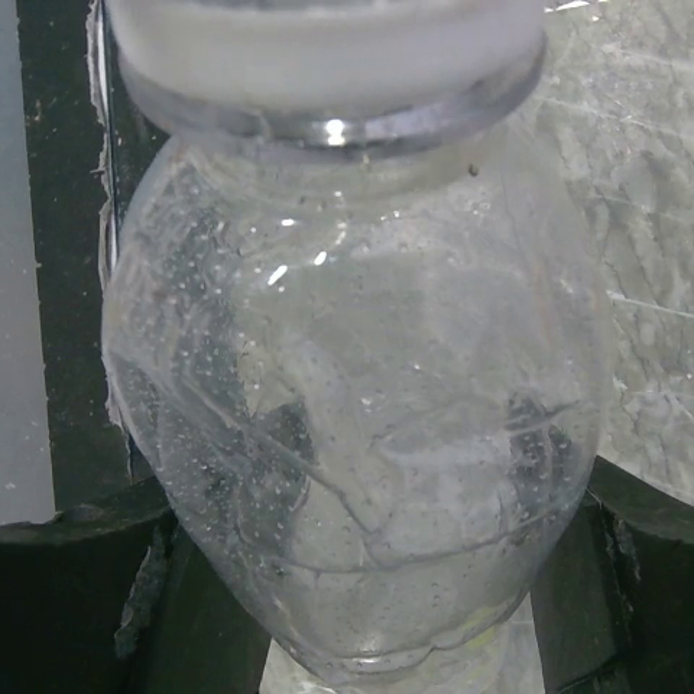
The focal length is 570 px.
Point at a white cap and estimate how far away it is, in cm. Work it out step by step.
Location: (385, 54)
Edge pixels: (125, 55), (522, 55)
Apparent span = 522 - 125 = 397 px
Physical span ≈ 21.2 cm
Depth = focal length × physical span / apparent span = 570 × 21.2 / 397 = 30.4 cm
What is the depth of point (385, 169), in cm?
30.1
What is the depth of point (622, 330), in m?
0.26
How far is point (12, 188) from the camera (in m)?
0.32
